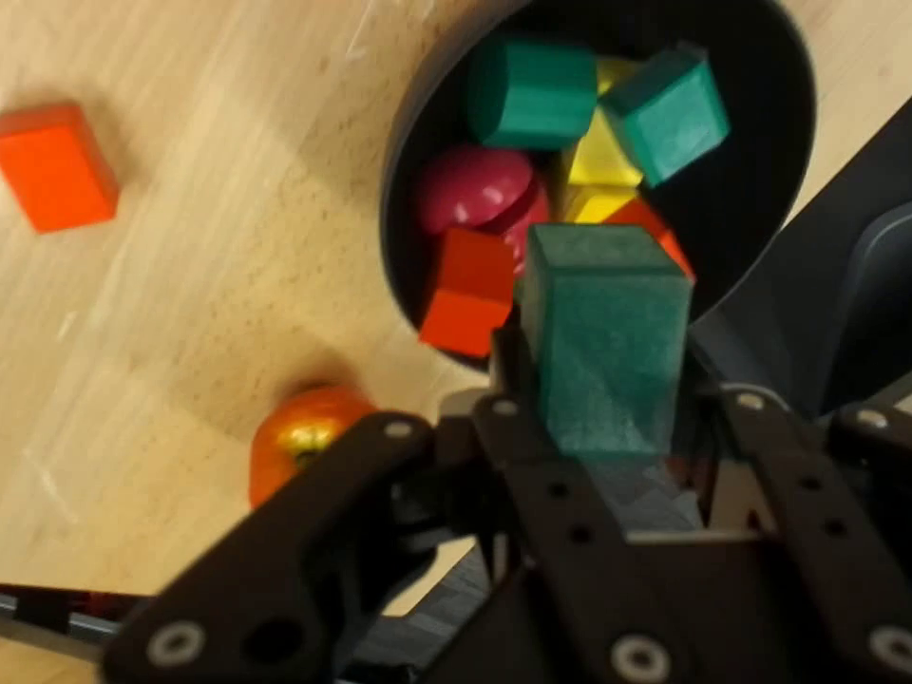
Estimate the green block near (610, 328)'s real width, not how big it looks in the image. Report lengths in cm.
3.2 centimetres
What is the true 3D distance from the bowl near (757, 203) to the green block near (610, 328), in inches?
7.2 inches
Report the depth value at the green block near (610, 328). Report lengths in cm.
14.0 centimetres
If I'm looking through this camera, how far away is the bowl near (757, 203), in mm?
291 millimetres
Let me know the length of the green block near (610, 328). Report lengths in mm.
54 millimetres
